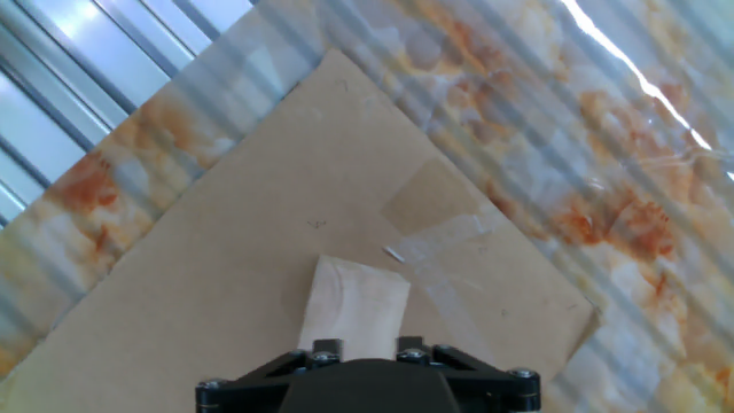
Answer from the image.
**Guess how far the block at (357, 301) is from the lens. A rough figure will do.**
I'd estimate 32 cm.

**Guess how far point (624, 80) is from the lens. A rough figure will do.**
I'd estimate 41 cm.

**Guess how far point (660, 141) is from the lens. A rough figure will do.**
I'd estimate 41 cm.

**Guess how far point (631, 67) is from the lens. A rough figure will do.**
I'd estimate 41 cm.

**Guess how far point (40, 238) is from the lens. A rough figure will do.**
I'd estimate 37 cm.

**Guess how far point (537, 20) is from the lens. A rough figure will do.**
I'd estimate 40 cm.

